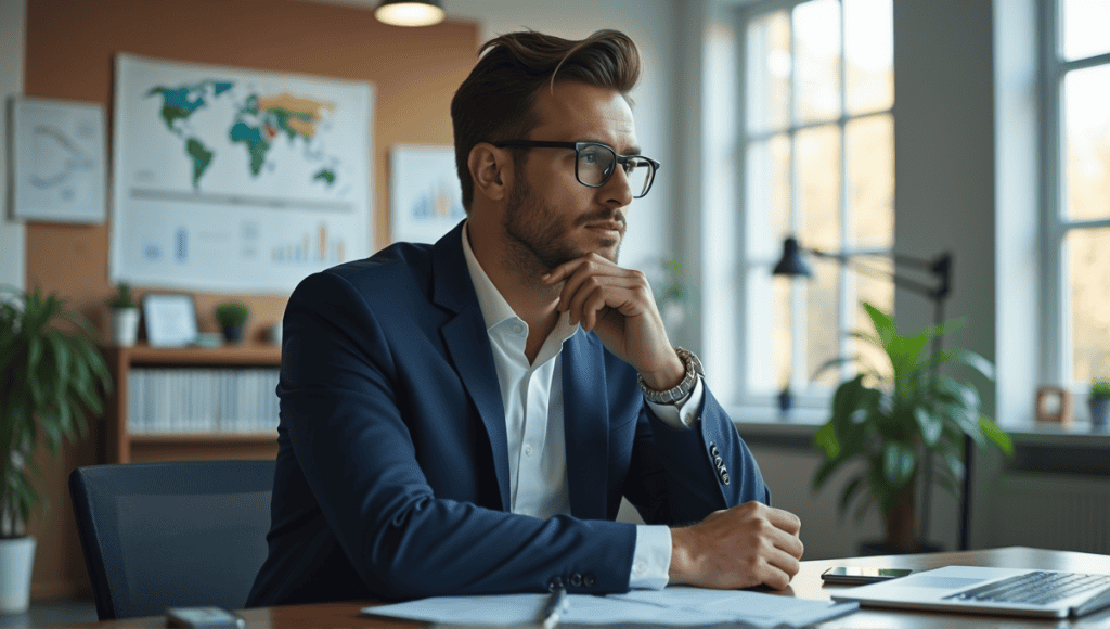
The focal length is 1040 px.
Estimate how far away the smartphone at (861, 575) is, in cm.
133.8
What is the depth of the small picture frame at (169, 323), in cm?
497.3
